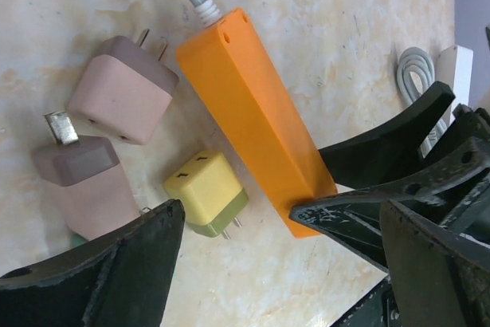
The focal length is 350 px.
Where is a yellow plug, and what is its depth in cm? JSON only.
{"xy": [206, 191], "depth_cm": 21.7}
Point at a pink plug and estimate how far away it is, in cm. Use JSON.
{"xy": [122, 100], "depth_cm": 17.5}
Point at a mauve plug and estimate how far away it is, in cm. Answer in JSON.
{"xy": [89, 183], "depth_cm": 15.2}
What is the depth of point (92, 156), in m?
0.152
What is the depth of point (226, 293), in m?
0.269
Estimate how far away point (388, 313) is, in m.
0.474
